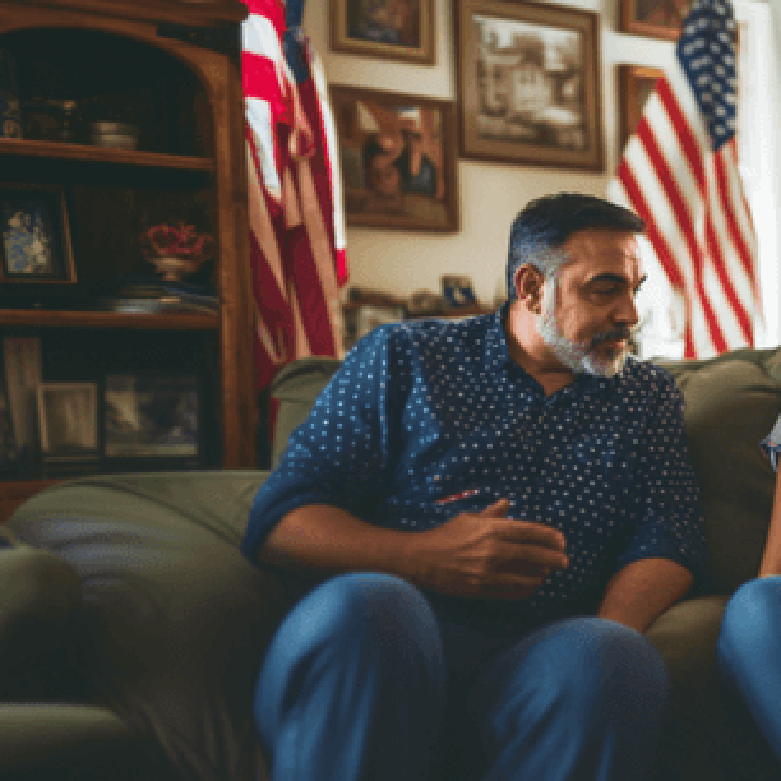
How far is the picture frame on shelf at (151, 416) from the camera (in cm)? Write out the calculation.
Edges: (102, 414), (200, 414)
Real size ≈ 21.7 cm
Size in pixels = 200 - 102 = 98 px
Focal length ≈ 1420 px
Distance from the camera = focal length · real size / size in pixels = 1420 · 21.7 / 98 = 314.4 cm
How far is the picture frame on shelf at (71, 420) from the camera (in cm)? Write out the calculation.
Edges: (67, 381), (67, 459)
Real size ≈ 17.0 cm
Size in pixels = 459 - 381 = 78 px
Distance from the camera = focal length · real size / size in pixels = 1420 · 17.0 / 78 = 309.5 cm
